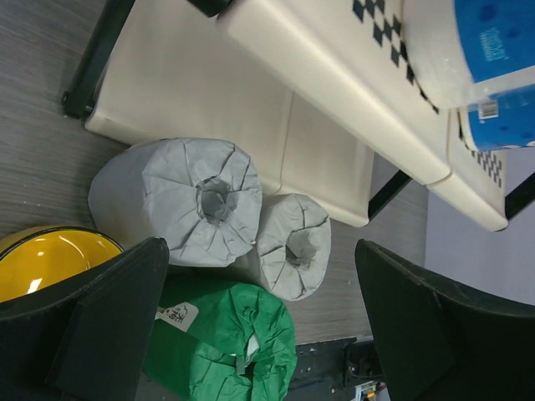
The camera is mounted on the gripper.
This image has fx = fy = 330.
Operator: Which way would you flick the green roll located at (221, 346), left or right from the camera's view, to shrink its gap to the plastic-wrapped blue-and-white paper towel roll located at (471, 48)?
Robot: right
Operator: If the wrist camera rolled 180 degrees about its lens axis, on which side of the green roll located at (221, 346) would the plastic-wrapped blue-and-white paper towel roll located at (471, 48) appear, right or left?
Robot: left
